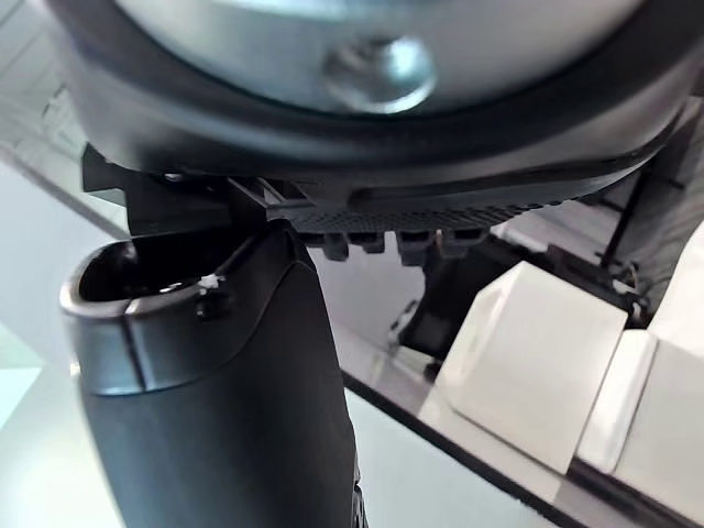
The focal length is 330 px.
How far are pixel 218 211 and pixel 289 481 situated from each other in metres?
0.055

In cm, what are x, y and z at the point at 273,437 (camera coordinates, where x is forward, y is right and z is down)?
(6.2, -1.6, 3.1)

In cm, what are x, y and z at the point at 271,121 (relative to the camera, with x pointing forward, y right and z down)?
(5.0, -1.3, -2.2)

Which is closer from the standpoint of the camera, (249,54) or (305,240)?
(249,54)

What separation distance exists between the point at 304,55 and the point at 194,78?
0.054 ft

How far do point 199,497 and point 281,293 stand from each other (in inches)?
1.46

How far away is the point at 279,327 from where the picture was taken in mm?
63

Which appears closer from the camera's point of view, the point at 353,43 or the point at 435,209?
the point at 353,43

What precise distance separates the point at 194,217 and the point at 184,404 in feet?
0.111

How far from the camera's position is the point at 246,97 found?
49 millimetres

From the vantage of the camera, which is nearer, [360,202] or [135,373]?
[135,373]

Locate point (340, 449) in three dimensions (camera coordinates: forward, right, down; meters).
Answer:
(0.084, -0.005, 0.045)

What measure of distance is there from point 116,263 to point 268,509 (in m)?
0.056

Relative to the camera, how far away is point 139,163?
0.060m

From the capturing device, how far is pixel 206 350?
2.00 inches

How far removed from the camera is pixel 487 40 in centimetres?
4.2

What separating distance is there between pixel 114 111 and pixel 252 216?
2.7cm

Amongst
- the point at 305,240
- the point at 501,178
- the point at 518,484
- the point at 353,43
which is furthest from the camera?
the point at 518,484

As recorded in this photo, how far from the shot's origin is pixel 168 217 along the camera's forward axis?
6.4cm

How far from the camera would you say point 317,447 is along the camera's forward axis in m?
0.073

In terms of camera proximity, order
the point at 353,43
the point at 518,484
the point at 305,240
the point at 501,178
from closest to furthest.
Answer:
the point at 353,43 < the point at 501,178 < the point at 305,240 < the point at 518,484

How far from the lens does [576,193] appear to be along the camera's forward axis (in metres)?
0.068

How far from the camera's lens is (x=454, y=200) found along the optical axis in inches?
2.80
